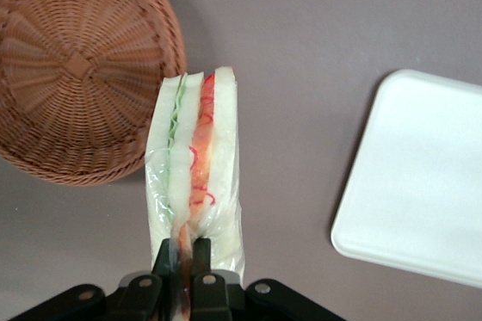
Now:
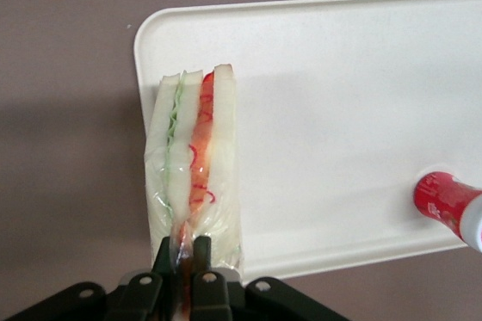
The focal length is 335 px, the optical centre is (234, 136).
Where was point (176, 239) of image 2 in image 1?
moved
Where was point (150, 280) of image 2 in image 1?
on the gripper
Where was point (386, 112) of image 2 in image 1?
out of view
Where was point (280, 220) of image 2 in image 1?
[417, 230]
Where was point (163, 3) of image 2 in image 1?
[407, 63]
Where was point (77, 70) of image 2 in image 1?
[334, 87]
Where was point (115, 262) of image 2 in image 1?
[297, 216]
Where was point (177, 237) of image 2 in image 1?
moved
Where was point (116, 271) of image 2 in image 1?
[295, 222]
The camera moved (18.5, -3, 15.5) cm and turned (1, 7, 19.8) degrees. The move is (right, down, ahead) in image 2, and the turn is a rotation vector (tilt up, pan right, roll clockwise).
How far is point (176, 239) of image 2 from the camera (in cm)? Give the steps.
In image 1: it moved, so can't triangulate
Depth by eye ≈ 14.0 cm
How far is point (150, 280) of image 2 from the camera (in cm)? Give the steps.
In image 1: it moves with the camera, so can't triangulate
Depth by eye ≈ 11.4 cm
